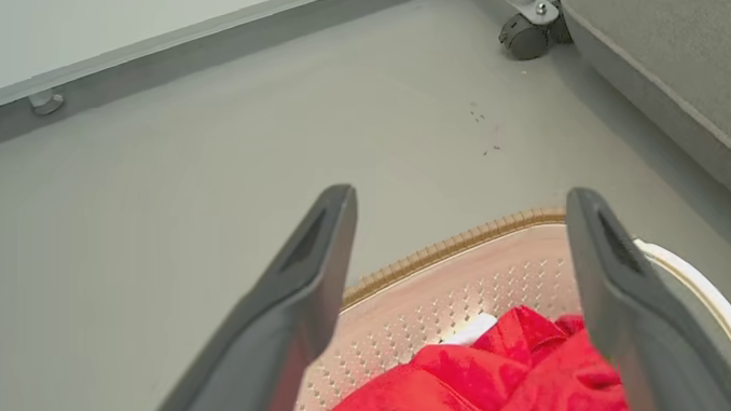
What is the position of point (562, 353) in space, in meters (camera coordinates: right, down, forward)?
(0.132, 0.100, 0.347)

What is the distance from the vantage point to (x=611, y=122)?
58.5 cm

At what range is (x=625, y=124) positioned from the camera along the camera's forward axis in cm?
58.0

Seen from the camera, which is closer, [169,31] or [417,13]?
[169,31]

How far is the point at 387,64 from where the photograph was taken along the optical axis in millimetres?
694

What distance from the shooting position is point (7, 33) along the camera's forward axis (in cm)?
59.4

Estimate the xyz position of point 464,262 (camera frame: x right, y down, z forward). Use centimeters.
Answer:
(6.9, 3.9, 36.4)

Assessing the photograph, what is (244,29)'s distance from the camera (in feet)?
2.542

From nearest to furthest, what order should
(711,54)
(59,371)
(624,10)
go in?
(711,54) < (624,10) < (59,371)

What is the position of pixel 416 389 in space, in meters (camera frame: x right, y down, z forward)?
(0.036, 0.125, 0.364)

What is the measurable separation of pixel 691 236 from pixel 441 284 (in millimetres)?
296

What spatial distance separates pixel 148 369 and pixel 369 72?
41.6 cm

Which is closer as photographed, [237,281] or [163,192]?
[237,281]

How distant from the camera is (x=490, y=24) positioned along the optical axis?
716 mm

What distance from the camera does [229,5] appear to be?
665mm

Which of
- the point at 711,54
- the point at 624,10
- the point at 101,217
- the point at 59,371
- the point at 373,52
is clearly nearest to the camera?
the point at 711,54

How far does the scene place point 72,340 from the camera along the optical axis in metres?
0.529

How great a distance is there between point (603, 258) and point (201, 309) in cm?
49.2

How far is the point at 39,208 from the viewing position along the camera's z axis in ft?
2.060

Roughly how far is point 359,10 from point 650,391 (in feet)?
2.528

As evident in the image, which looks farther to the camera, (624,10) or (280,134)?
(280,134)

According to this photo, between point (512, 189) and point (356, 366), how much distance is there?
10.54 inches

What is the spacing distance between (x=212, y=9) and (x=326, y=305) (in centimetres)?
65.1
